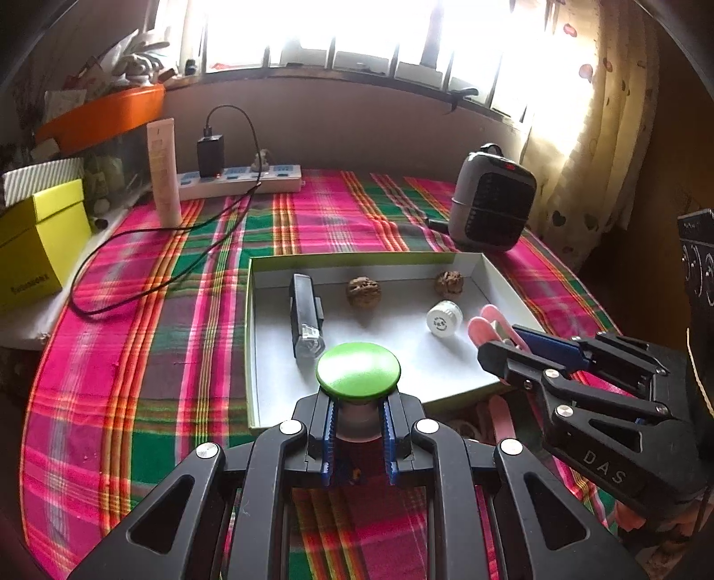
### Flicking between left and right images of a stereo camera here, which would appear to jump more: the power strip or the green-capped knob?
The green-capped knob

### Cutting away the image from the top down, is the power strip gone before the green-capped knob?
Yes

